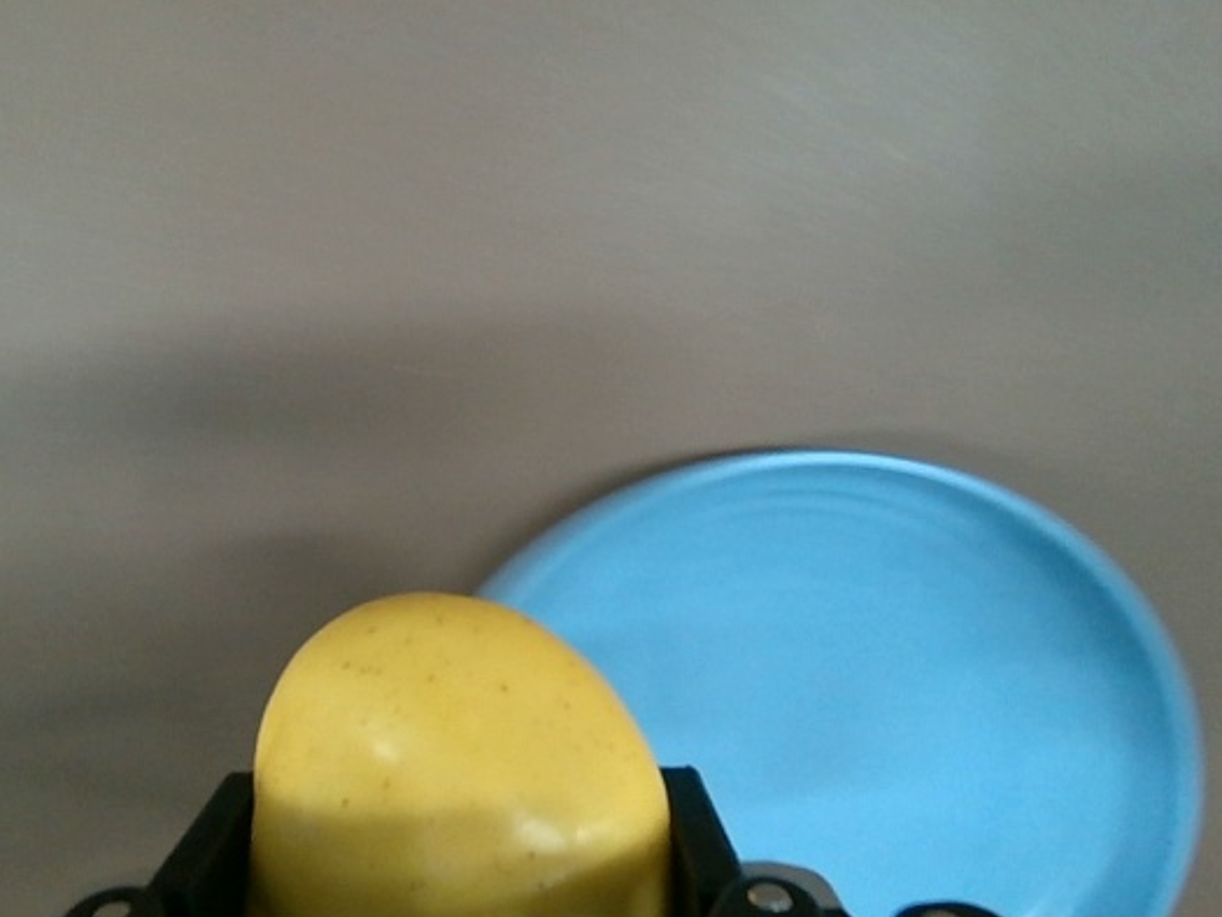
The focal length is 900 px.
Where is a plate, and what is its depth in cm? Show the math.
Pixel: (922, 694)
Opposite edges: (767, 859), (973, 478)
Size in the image = sqrt((973 - 767)^2 + (859 - 478)^2) = 433 px
True size: about 11.1 cm
Distance from the camera = focal length * true size / size in the image = 900 * 11.1 / 433 = 23.1 cm
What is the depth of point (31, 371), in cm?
22.8
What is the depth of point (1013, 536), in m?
0.215
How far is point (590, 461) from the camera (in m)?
0.227
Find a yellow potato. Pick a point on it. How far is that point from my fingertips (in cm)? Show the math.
Where the fingertips would meet: pixel (463, 804), depth: about 16.4 cm
Yellow potato: pixel (462, 804), depth: about 12.5 cm
Forward = object depth - fingertip depth = 12.5 - 16.4 = -3.9 cm
Right of the fingertips: about 0.2 cm
Down from the fingertips: about -1.4 cm
Total distance = sqrt(forward^2 + right^2 + down^2) = sqrt((-3.9)^2 + 0.2^2 + (-1.4)^2) = 4.1 cm
